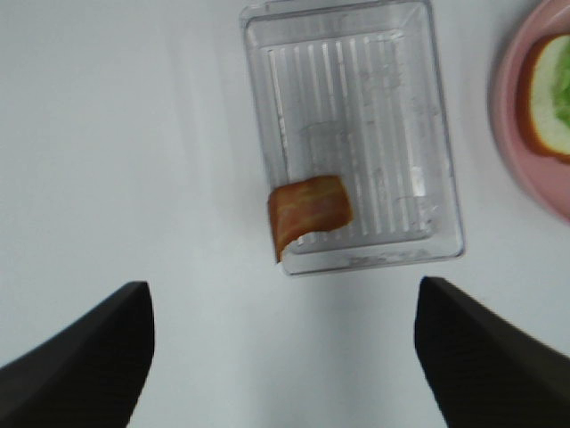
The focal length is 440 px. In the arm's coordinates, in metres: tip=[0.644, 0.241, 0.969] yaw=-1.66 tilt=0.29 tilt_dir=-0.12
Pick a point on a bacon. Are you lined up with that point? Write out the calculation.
Bacon: at (313, 204)
Going straight down, the gripper lands at: (275, 214)
Gap right in the picture: about 0.032 m
Gap up in the picture: about 0.006 m
Picture right, in the arm's axes = (cos(yaw), sin(yaw)) = (cos(-1.66), sin(-1.66)) = (-0.089, -0.996)
Picture up, in the arm's axes = (-sin(yaw), cos(yaw)) = (0.996, -0.089)
Move = gap right * picture right + gap up * picture up = 0.032 * (-0.089, -0.996) + 0.006 * (0.996, -0.089) = (0.003, -0.032) m
New position = tip + move = (0.644, 0.241) + (0.003, -0.032) = (0.647, 0.209) m
Distance to move = sqrt(0.003^2 + (-0.032)^2) = 0.032 m
Lined up (within 0.02 m)? 0.032 >= 0.02, so no
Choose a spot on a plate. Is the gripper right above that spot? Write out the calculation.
Plate: at (545, 177)
Going straight down, the gripper lands at: (275, 214)
Gap right in the picture: about 0.214 m
Gap up in the picture: about 0.031 m
Picture right, in the arm's axes = (cos(yaw), sin(yaw)) = (cos(-1.66), sin(-1.66)) = (-0.089, -0.996)
Picture up, in the arm's axes = (-sin(yaw), cos(yaw)) = (0.996, -0.089)
Move = gap right * picture right + gap up * picture up = 0.214 * (-0.089, -0.996) + 0.031 * (0.996, -0.089) = (0.012, -0.216) m
New position = tip + move = (0.644, 0.241) + (0.012, -0.216) = (0.656, 0.025) m
Distance to move = sqrt(0.012^2 + (-0.216)^2) = 0.216 m
Lined up (within 0.02 m)? 0.216 >= 0.02, so no
